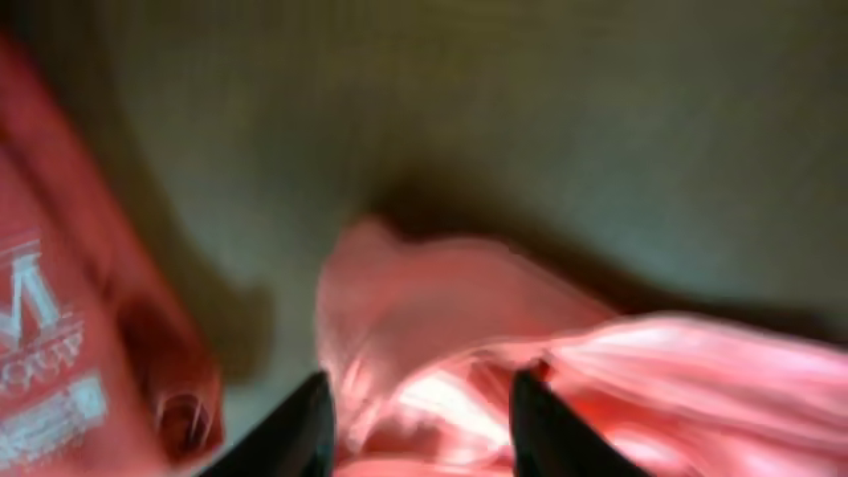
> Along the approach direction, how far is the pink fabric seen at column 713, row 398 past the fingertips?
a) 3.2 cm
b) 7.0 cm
b
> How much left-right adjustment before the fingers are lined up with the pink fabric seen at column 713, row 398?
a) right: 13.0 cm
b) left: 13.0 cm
a
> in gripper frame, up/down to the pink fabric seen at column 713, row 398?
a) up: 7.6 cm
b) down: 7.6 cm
b
